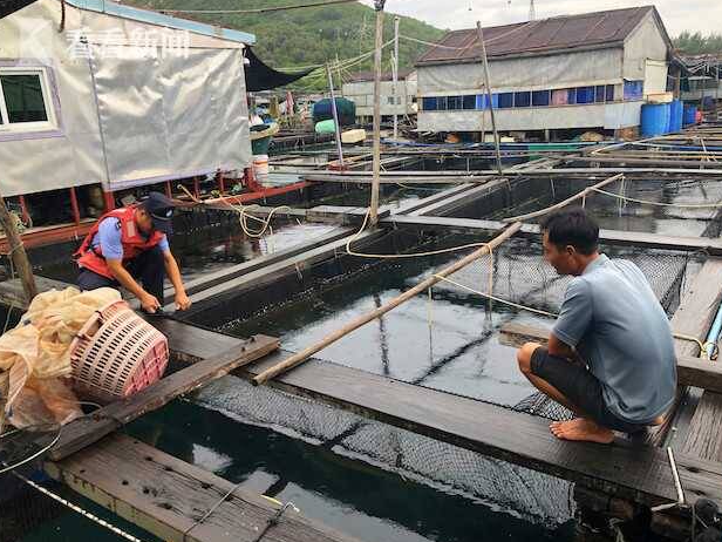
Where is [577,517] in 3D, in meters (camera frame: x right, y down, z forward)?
(1.16, 1.32, 3.06)

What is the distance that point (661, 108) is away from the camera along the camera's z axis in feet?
69.3

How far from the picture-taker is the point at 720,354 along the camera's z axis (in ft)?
13.3

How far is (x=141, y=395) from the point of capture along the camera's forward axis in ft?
12.1

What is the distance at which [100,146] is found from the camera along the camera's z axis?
9.23 meters

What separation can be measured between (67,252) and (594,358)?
27.0ft

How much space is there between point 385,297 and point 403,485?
3878 millimetres

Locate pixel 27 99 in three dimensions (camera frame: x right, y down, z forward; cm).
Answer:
(-490, -252, 842)

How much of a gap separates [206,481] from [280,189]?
386 inches

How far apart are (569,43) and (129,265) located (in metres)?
19.3

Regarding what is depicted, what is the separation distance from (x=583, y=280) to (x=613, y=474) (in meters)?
0.96

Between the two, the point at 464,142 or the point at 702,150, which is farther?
the point at 464,142

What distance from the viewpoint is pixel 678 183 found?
1525cm

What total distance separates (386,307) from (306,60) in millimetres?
50392

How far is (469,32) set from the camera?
23.6 metres

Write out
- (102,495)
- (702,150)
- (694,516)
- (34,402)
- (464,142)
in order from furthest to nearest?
(464,142), (702,150), (34,402), (102,495), (694,516)

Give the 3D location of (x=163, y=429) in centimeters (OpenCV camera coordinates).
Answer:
(-171, 137, 494)

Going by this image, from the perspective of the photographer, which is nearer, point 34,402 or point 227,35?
point 34,402

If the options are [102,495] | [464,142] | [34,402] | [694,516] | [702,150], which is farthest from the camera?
[464,142]

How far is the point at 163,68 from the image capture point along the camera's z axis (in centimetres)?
998

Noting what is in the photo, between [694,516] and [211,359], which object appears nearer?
[694,516]

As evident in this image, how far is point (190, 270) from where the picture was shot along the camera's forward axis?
870 cm

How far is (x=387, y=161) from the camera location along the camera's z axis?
16.6 metres
